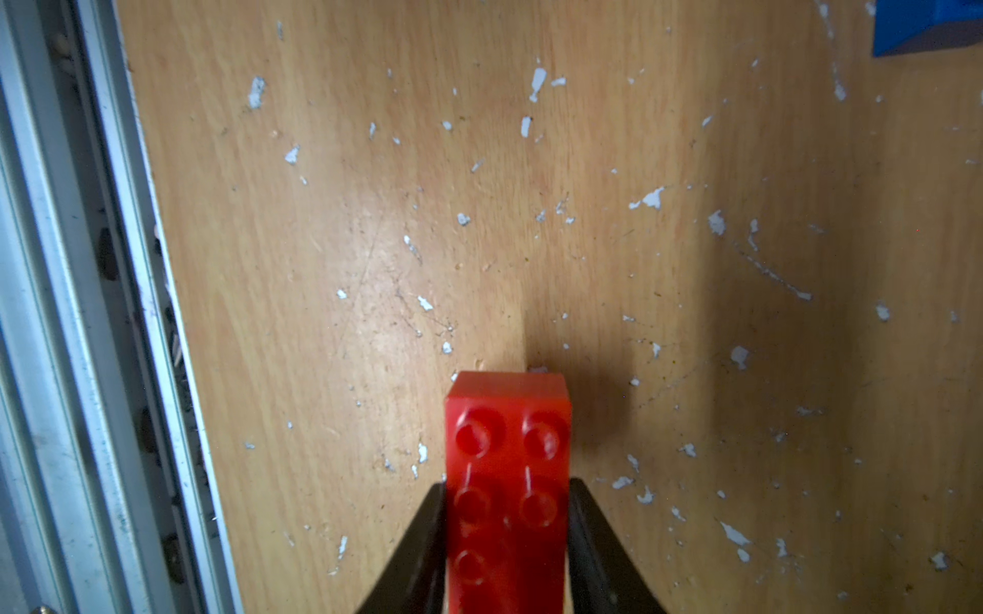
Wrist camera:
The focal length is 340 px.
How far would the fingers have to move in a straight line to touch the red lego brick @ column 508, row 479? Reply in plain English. From the fingertips, the distance to the red lego brick @ column 508, row 479 comes to 19 millimeters.
